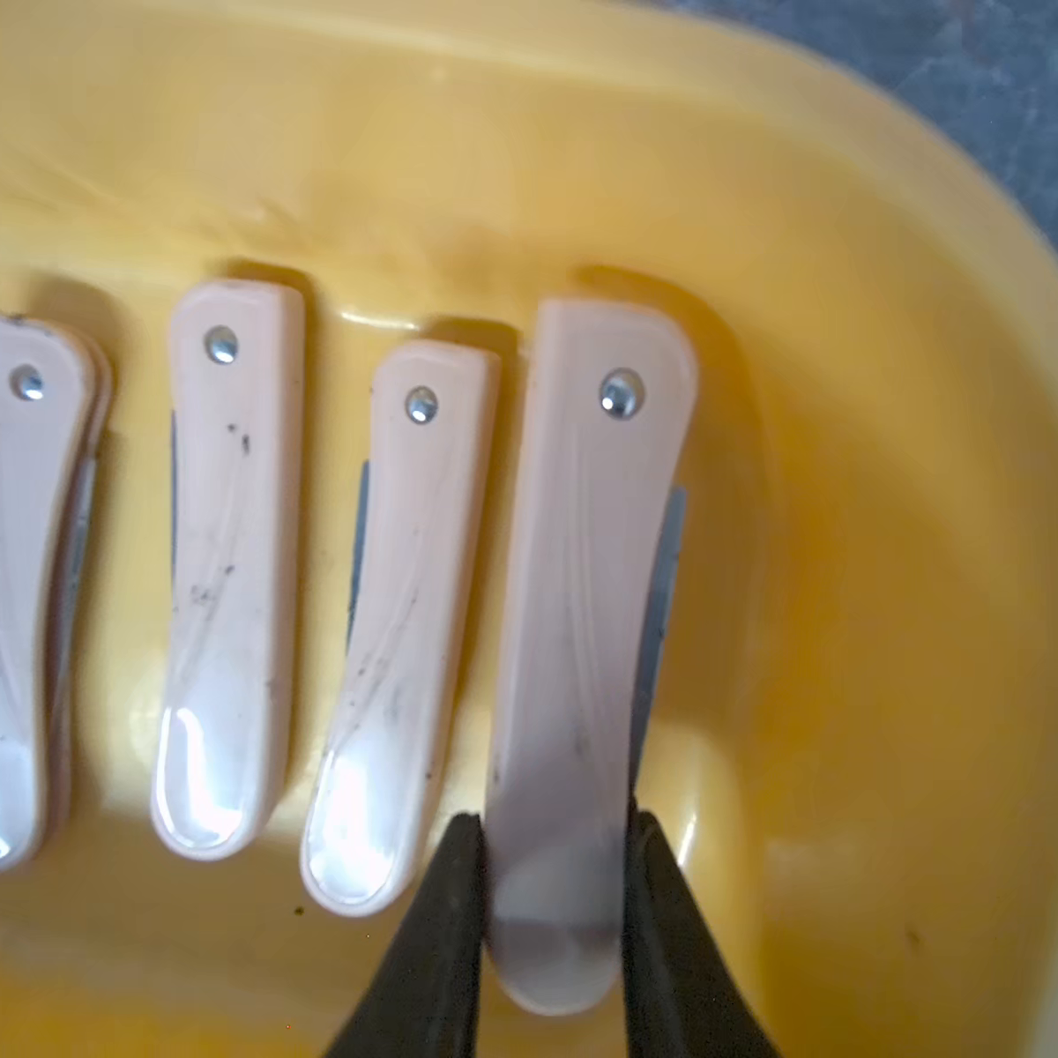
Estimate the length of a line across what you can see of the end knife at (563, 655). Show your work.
Actual size ~ 2.0 cm
Edges: (500, 647), (639, 666)
Size in pixels = sqrt((639 - 500)**2 + (666 - 647)**2) = 140 px
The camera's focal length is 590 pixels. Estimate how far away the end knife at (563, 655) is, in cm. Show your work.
Depth = focal length * actual size / size in pixels = 590 * 2.0 / 140 = 8.4 cm
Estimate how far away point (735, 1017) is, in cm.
6.1
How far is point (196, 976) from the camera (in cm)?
12.5
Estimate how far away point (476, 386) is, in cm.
9.9
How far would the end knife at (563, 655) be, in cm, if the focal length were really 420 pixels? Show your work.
Depth = focal length * actual size / size in pixels = 420 * 2.0 / 140 = 6.0 cm
